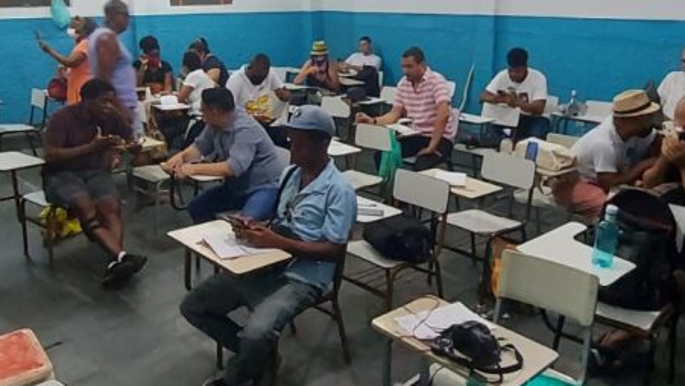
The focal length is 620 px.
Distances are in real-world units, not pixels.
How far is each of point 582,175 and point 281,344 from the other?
2.11 m

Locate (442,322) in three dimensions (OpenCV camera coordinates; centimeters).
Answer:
(37, 47, 233)

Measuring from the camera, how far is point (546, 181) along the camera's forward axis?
4037 mm

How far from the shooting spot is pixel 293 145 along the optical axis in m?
2.99

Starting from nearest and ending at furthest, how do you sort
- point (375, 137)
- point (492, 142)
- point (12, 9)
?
point (375, 137) → point (492, 142) → point (12, 9)

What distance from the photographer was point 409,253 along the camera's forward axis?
3308 millimetres

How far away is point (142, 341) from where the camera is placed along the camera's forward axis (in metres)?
3.54

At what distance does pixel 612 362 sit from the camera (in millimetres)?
3206

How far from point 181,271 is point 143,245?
1.97ft

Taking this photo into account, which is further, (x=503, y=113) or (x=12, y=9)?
(x=12, y=9)

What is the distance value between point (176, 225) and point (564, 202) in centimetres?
305

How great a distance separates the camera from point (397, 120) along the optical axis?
5773 millimetres

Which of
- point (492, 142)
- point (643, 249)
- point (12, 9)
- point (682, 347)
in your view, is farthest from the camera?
point (12, 9)

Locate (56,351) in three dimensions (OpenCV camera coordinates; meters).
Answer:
(-1.52, 0.84, 3.45)

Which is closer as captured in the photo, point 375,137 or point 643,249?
point 643,249

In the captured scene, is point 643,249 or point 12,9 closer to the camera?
point 643,249

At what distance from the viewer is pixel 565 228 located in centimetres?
311

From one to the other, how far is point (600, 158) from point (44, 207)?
3.82 meters

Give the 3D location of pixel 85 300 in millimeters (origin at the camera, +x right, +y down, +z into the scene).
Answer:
(-1600, 653, 3993)

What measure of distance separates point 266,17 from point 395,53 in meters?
2.23

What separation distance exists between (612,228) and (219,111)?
2.36 m

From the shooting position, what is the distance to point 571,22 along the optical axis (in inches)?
269

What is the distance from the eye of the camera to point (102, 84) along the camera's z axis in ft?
13.8
